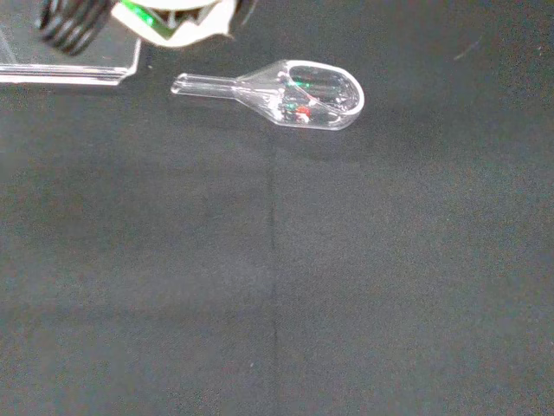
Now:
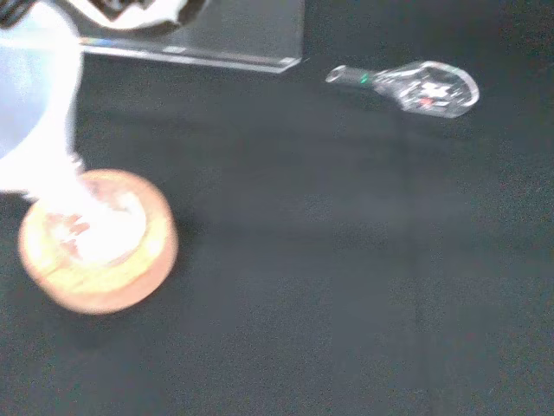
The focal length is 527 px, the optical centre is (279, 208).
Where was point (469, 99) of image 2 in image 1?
[355, 105]
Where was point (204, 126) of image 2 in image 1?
[3, 165]
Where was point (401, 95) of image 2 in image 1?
[270, 106]
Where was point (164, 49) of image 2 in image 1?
out of view
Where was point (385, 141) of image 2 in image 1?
[249, 169]
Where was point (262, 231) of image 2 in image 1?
[66, 310]
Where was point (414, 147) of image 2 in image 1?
[286, 174]
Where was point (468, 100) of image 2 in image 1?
[354, 107]
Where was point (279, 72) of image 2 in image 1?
[114, 84]
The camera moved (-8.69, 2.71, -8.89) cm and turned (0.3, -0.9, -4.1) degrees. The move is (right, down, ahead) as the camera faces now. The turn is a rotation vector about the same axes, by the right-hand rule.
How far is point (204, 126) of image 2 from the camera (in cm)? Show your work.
Match in image 1: (3, 165)
Lens distortion: small
With the camera's turn undone = (3, 165) rotated by (-0.3, 0.9, 4.1) degrees = (17, 149)
Disparity in x = 17 - 204 = -187 px
Pixels from centre = 17 - 279 = -262 px
Depth = (focal length × move right - pixels from centre × move ahead) / disparity = (527 × (-8.69) - (-262) × (-8.89)) / (-187) = (-4579.63 - 2329.18) / (-187) = -6908.81 / (-187) = 36.9 cm
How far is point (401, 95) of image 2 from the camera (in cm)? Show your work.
Match in image 1: (270, 106)
Lens distortion: small
With the camera's turn undone = (270, 106) rotated by (-0.3, 0.9, 4.1) degrees = (285, 109)
Disparity in x = 285 - 401 = -116 px
Pixels from centre = 285 - 279 = 6 px
Depth = (focal length × move right - pixels from centre × move ahead) / disparity = (527 × (-8.69) - 6 × (-8.89)) / (-116) = (-4579.63 - (-53.34)) / (-116) = -4526.29 / (-116) = 39.0 cm
